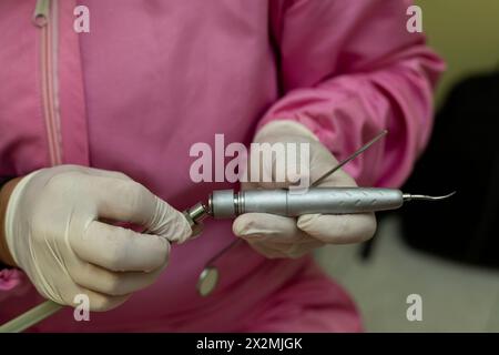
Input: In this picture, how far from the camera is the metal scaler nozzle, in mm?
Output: The photo places the metal scaler nozzle at a depth of 564 mm.
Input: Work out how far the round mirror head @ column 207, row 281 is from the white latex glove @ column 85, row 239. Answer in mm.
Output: Taking depth into account, the round mirror head @ column 207, row 281 and the white latex glove @ column 85, row 239 are 132 mm apart.
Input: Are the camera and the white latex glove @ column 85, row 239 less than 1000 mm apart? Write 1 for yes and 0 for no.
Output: 1
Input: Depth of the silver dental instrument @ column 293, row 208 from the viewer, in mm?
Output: The camera sees the silver dental instrument @ column 293, row 208 at a depth of 545 mm.
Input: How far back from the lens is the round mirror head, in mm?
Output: From where the picture was taken, the round mirror head is about 637 mm away.
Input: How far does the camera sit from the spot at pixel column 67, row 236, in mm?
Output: In this image, the depth of the spot at pixel column 67, row 236 is roughly 537 mm.
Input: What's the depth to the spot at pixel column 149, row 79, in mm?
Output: From the lens, the spot at pixel column 149, row 79 is about 575 mm away.
